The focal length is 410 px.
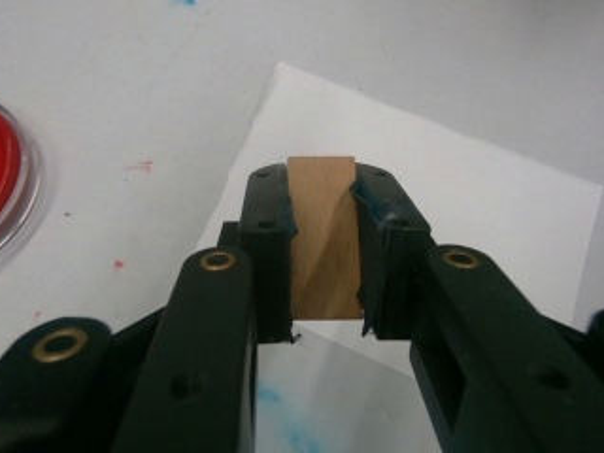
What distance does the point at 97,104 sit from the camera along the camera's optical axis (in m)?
0.18

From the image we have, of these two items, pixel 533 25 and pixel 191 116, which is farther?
pixel 533 25

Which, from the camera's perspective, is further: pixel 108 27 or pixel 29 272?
pixel 108 27

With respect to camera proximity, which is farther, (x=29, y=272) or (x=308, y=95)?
(x=308, y=95)

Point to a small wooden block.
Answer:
(323, 234)

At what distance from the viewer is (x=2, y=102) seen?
0.604 ft

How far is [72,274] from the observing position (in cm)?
15.8

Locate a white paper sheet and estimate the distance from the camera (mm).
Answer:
(501, 206), 172 mm

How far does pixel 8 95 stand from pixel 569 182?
0.25 m

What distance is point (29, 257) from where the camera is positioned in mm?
160

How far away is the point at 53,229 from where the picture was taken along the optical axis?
0.538 feet

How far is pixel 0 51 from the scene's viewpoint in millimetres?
194

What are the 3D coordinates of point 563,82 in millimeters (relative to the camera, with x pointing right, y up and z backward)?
(123, 68, -194)

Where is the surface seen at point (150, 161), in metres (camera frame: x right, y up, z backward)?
(-0.065, 0.028, -0.175)

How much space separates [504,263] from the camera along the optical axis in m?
0.16

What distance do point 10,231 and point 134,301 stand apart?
6.0 centimetres

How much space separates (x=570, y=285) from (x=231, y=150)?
5.84 inches

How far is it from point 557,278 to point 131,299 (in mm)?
166

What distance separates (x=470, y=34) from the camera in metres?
0.20
